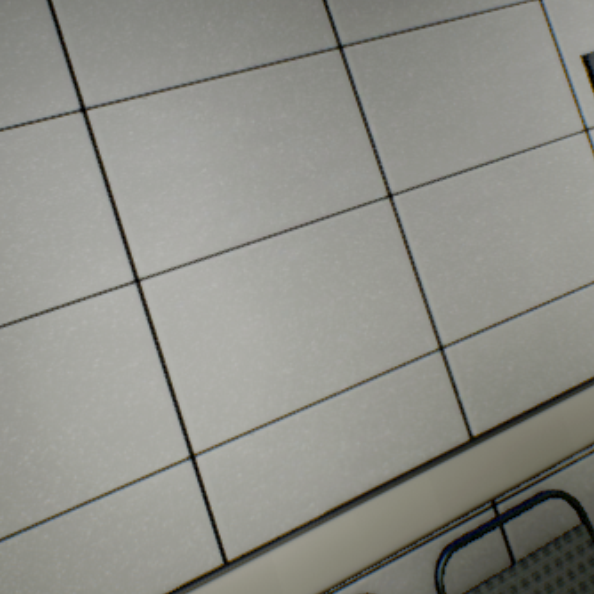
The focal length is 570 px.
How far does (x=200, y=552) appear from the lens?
5.25ft

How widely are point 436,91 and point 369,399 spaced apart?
99 cm

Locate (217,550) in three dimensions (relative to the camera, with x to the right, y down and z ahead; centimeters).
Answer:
(-22, 65, 162)

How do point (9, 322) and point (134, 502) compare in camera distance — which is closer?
point (9, 322)

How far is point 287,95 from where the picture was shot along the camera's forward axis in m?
1.64

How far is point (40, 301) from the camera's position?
140 cm

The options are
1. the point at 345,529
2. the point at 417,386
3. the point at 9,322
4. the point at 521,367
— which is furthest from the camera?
the point at 521,367

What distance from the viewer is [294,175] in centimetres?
166

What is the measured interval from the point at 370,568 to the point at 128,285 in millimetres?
1047

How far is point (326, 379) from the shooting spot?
1.73 metres

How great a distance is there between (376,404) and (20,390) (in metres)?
0.99

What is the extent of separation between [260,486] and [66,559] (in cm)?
52

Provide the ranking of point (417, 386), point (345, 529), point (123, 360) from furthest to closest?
point (417, 386) > point (345, 529) > point (123, 360)

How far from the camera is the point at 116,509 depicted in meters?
1.51

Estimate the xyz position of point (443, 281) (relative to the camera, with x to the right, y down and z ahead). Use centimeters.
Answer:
(44, -6, 187)

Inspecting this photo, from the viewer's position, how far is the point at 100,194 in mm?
1446

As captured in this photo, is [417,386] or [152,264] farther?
[417,386]

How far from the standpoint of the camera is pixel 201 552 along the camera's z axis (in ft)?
5.26

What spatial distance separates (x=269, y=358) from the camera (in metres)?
1.65

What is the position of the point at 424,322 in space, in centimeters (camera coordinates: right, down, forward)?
(37, 6, 185)

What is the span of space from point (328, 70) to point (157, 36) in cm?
53

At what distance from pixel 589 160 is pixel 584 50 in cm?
40
